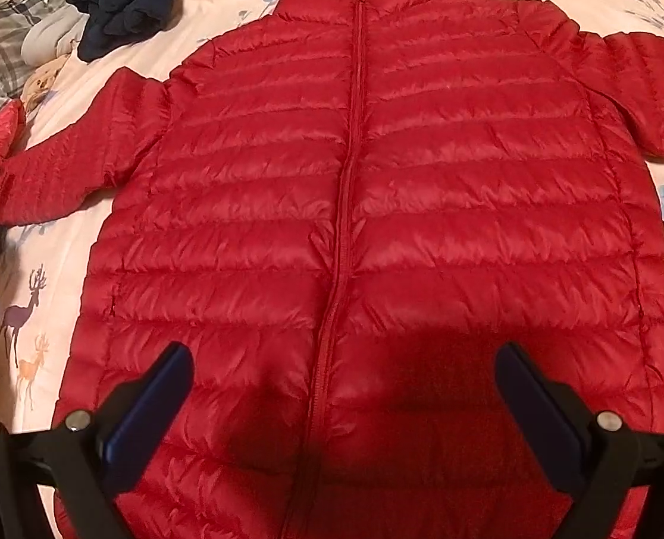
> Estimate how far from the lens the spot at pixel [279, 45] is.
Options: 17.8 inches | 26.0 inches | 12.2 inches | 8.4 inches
12.2 inches
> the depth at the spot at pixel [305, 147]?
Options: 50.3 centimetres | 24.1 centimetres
24.1 centimetres
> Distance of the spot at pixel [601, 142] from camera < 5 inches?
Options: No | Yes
No
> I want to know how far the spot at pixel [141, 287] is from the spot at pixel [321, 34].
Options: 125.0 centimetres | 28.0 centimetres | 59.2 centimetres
28.0 centimetres
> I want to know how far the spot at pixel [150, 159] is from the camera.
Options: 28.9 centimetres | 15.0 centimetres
28.9 centimetres
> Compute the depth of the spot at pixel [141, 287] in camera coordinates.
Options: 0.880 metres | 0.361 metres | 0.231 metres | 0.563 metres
0.231 metres
